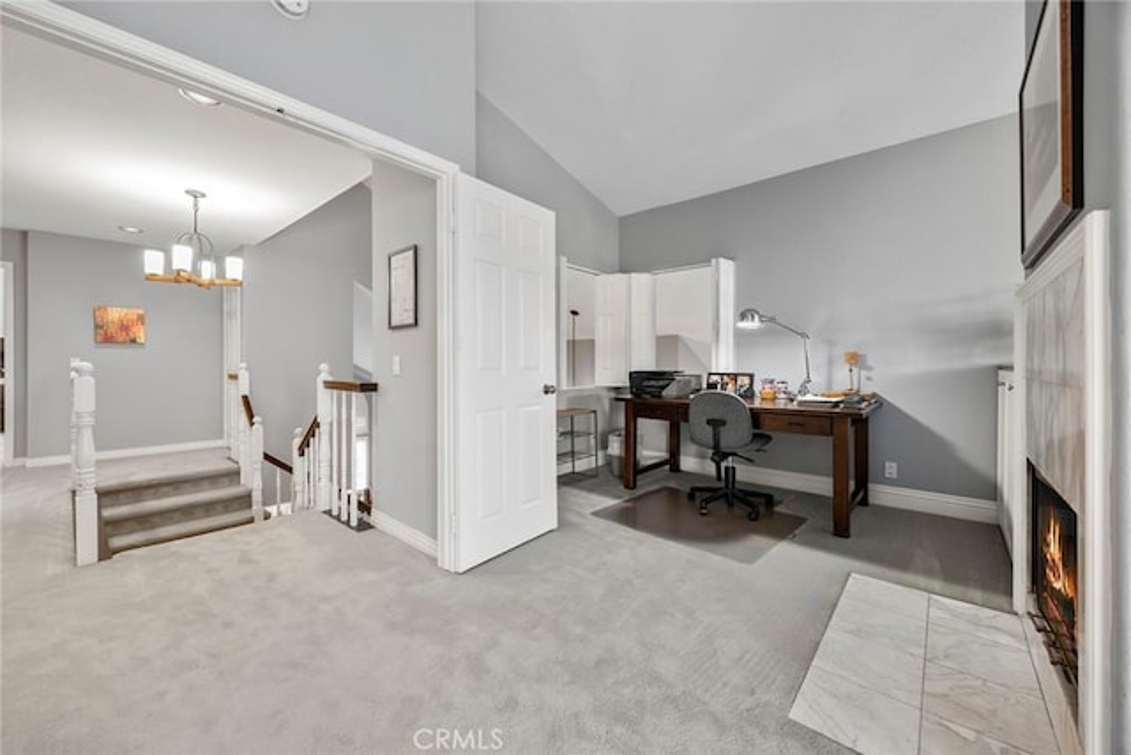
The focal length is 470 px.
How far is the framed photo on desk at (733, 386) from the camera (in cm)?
373.4
